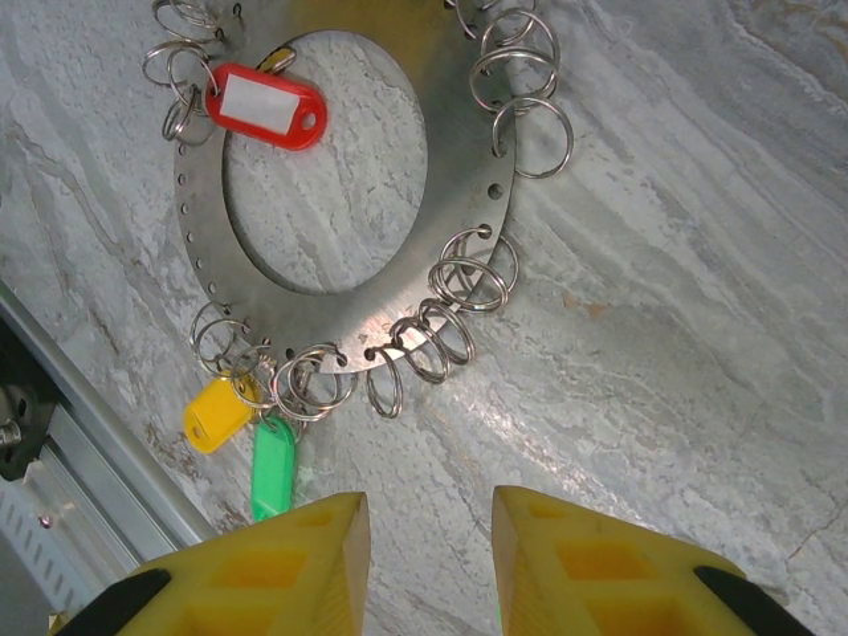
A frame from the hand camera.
Query: Was the camera aimed too far right to have the yellow key near <219, 412> centred?
Result: Yes
Query: If someone blew on the yellow key near <219, 412> from the side facing away from the middle of the photo, which way would it drift in the image, left or right?
Result: Right
Query: Coming at the green key near <273, 467> from the side opposite the gripper: is that from the right or left in the image?
Result: Left
